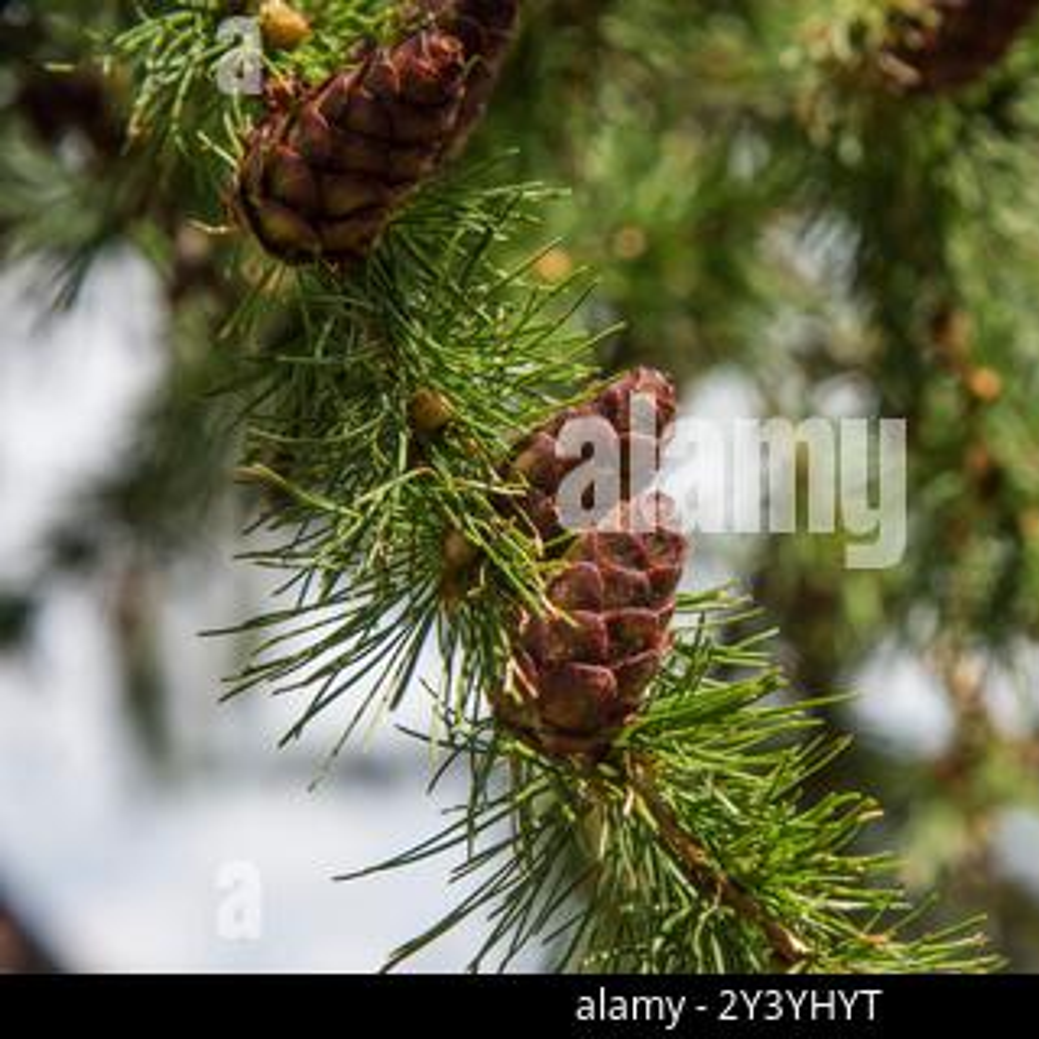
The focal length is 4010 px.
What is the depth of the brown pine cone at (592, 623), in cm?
40.9
